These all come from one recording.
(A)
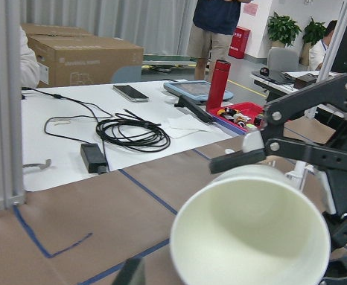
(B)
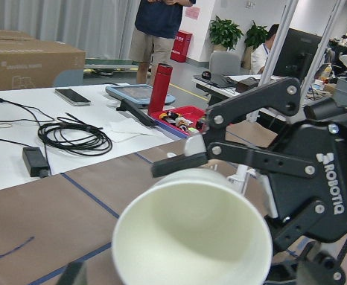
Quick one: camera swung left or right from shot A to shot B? Right.
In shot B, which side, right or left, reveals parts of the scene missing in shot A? Right.
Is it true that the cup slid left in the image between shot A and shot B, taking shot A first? Yes.
